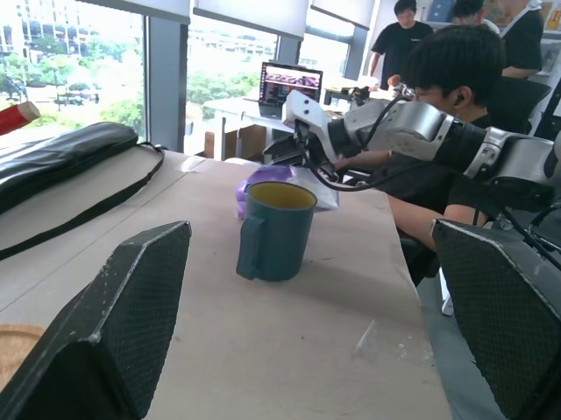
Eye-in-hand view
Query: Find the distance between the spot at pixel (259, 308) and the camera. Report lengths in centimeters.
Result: 34.3 cm.
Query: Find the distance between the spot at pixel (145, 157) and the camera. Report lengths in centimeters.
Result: 66.9 cm.
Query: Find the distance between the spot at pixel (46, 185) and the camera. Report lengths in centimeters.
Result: 49.7 cm.
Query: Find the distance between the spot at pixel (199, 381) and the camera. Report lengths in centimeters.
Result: 26.1 cm.
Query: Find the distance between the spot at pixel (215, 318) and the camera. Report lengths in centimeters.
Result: 32.3 cm.
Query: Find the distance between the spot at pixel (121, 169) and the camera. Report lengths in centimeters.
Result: 60.5 cm.
